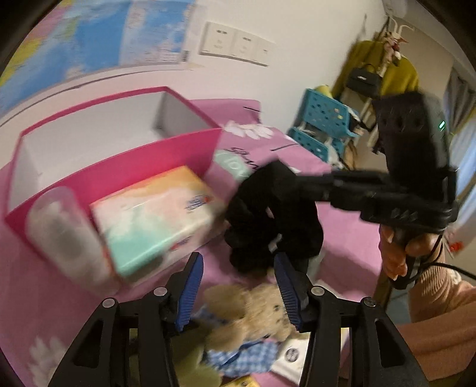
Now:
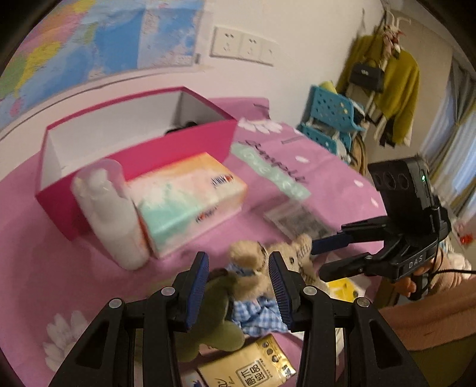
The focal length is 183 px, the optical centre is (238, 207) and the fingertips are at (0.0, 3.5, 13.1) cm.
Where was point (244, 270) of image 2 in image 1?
[219, 319]
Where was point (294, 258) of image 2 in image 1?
[279, 304]
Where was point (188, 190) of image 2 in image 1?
[160, 215]
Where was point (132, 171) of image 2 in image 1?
[101, 189]
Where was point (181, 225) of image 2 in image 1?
[150, 259]
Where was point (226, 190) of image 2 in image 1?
[202, 215]
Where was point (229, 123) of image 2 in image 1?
[211, 131]
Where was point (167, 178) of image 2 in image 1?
[138, 199]
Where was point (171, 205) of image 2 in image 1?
[140, 234]
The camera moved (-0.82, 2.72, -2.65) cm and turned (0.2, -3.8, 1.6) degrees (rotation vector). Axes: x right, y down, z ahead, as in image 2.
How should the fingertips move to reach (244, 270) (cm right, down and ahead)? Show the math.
Same point in image 1: (219, 319)
Lens distortion: too large to triangulate
Estimated depth ≈ 13.1 cm
Right of the camera ≈ 0.4 cm
Down from the camera ≈ 4.7 cm
Offset = (right, down, depth) − fingertips = (0.4, 4.7, 13.1) − (0.0, 3.5, 13.1) = (0.4, 1.2, 0.0) cm
Would closing now pinch that exact spot? maybe
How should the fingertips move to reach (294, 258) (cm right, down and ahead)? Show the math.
Same point in image 1: (279, 304)
Lens distortion: too large to triangulate
Estimated depth ≈ 16.3 cm
Right of the camera ≈ 5.3 cm
Down from the camera ≈ 4.9 cm
Offset = (right, down, depth) − fingertips = (5.3, 4.9, 16.3) − (0.0, 3.5, 13.1) = (5.3, 1.4, 3.2) cm
Would closing now pinch that exact spot? no
